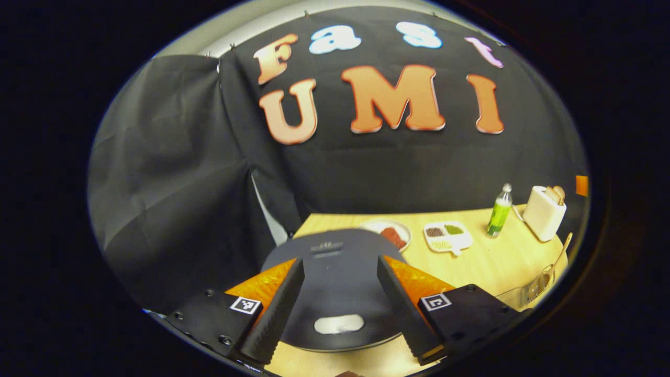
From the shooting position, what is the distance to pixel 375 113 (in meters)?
0.525

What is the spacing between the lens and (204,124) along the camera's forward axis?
572mm

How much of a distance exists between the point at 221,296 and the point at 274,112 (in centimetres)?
80.3

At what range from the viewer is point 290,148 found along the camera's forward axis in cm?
72.7

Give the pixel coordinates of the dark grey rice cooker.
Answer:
(340,283)

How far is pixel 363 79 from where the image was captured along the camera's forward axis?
47.6 centimetres

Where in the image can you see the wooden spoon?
(562, 250)

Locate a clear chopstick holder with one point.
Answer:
(542, 285)

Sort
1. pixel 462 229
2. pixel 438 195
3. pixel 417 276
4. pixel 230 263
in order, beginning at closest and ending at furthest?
1. pixel 417 276
2. pixel 462 229
3. pixel 438 195
4. pixel 230 263

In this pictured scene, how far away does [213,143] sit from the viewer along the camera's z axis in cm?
63.9

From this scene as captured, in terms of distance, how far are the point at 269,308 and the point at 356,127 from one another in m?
0.625

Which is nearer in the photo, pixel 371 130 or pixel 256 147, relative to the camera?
pixel 371 130

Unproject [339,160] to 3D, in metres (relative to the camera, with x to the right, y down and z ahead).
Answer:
(0.022, -0.142, 0.674)

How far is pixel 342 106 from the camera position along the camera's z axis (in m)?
0.559

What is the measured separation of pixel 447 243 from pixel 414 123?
460 millimetres

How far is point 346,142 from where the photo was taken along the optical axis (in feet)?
2.048

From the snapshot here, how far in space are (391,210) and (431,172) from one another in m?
0.248

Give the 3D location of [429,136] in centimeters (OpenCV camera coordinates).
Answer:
(34.2, -22.2, 50.2)

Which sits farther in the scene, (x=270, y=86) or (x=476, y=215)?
(x=270, y=86)

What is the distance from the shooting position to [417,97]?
44.4 cm
